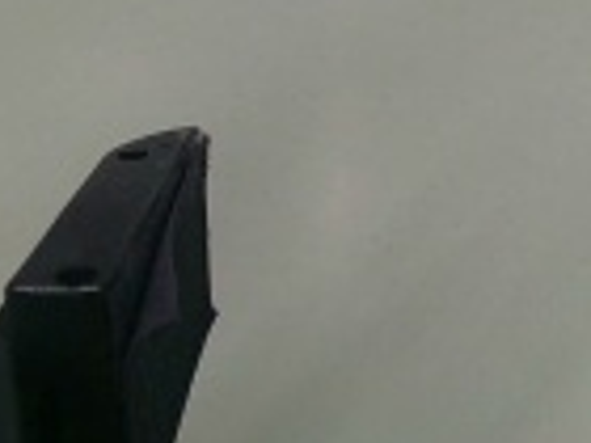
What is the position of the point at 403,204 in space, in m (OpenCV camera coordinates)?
(0.024, -0.004, 0.205)

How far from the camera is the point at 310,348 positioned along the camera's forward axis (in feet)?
0.633

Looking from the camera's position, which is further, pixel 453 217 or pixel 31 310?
pixel 453 217

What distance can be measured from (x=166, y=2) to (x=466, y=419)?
11.9 centimetres

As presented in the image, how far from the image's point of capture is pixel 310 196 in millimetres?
205

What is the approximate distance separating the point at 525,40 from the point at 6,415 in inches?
7.18

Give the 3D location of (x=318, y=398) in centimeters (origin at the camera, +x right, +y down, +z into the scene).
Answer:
(0.5, 3.6, 18.9)

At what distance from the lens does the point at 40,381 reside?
0.076 meters

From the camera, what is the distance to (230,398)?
18.9cm

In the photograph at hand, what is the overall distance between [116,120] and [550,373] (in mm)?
110

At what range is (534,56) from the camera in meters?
0.220

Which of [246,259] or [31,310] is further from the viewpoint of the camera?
[246,259]

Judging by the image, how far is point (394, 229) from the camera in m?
0.203

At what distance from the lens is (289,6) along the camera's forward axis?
222 mm

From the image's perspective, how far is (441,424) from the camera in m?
0.188

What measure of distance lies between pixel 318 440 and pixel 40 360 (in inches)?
4.67

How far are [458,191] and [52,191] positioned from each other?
0.090 metres

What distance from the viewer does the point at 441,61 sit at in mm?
218

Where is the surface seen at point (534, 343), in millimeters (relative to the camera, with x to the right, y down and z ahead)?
(51, 26, 194)
